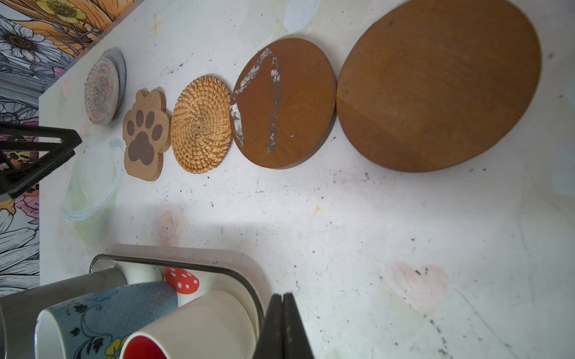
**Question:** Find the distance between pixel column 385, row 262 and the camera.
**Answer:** Roughly 15.1 cm.

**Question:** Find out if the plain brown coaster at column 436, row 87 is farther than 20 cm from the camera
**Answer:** No

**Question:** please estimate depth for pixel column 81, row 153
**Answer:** Roughly 40.6 cm from the viewpoint.

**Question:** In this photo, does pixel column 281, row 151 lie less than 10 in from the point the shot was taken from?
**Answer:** Yes

